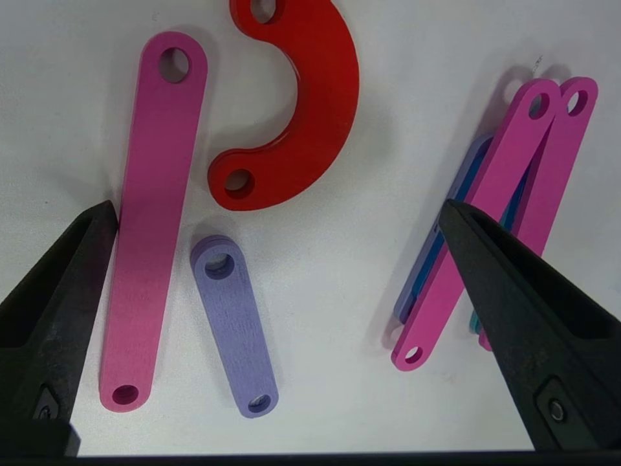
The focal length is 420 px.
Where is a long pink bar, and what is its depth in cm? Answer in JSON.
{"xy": [168, 102], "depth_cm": 11.4}
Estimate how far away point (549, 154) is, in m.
0.162
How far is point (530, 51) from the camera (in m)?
0.153
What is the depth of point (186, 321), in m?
0.153
